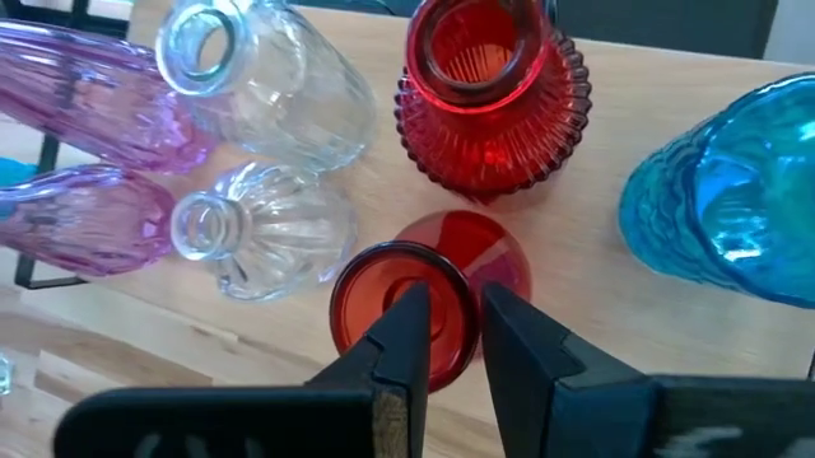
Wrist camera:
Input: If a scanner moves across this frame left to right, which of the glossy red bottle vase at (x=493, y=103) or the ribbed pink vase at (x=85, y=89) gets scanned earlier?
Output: The ribbed pink vase
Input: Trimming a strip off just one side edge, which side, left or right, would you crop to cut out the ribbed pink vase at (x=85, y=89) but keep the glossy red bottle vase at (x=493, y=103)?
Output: Left
